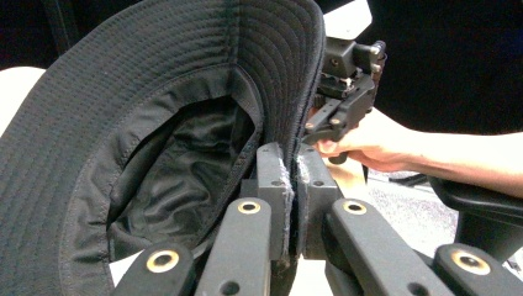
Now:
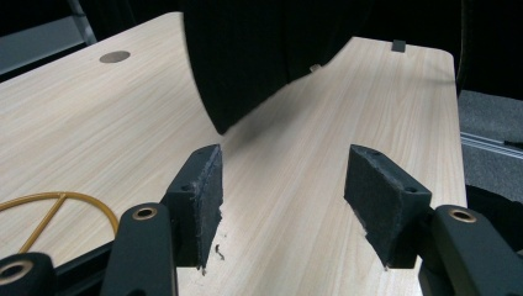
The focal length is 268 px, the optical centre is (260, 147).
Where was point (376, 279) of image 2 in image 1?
out of view
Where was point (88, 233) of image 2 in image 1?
out of view
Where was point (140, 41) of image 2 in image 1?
out of view
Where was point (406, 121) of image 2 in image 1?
hidden
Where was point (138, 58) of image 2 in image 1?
out of view
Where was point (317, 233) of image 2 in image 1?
out of view
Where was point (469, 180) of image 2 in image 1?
hidden
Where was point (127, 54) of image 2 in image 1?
out of view
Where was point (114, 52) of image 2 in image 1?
out of view
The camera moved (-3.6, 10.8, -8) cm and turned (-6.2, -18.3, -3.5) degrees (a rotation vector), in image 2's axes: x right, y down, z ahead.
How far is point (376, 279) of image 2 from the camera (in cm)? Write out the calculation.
Match in image 1: out of view, so can't triangulate
Estimated depth ~ 17.9 cm
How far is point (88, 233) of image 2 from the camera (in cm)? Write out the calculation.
Match in image 1: out of view, so can't triangulate
Estimated depth ~ 20.9 cm
